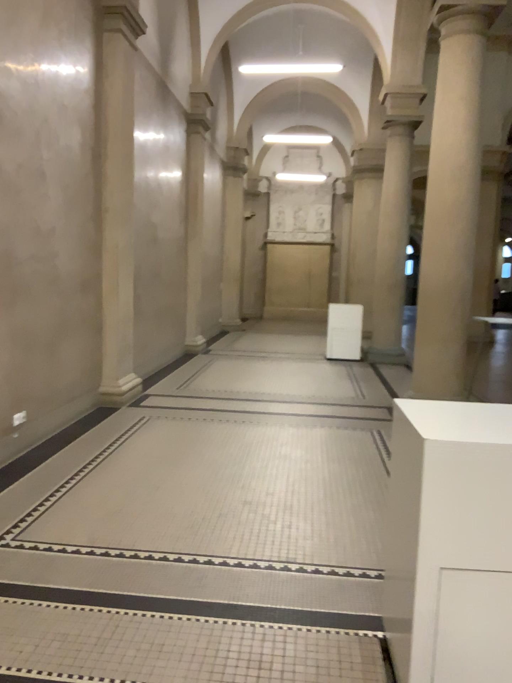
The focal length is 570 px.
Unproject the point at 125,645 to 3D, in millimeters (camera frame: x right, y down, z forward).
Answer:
(-522, 1213, 2260)

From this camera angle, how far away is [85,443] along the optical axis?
479 cm

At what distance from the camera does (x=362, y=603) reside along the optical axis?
259 cm

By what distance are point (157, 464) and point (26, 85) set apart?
3059 millimetres

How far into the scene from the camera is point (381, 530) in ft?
10.0

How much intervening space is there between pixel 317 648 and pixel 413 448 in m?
0.98

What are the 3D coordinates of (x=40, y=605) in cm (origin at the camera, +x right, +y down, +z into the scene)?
(-96, 117, 251)

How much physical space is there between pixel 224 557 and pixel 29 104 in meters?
3.62

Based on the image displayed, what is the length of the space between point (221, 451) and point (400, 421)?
9.24 feet

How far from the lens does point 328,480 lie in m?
4.15

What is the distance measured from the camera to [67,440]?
15.9 ft

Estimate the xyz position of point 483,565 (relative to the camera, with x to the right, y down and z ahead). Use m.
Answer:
(0.73, 0.73, 1.84)

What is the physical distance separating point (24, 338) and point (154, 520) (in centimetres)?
201

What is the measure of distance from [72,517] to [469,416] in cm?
244

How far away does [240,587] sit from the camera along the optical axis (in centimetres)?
270

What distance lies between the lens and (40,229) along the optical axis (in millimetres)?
4641

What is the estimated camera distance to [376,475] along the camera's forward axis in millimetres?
4273

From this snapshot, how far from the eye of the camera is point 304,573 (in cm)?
285
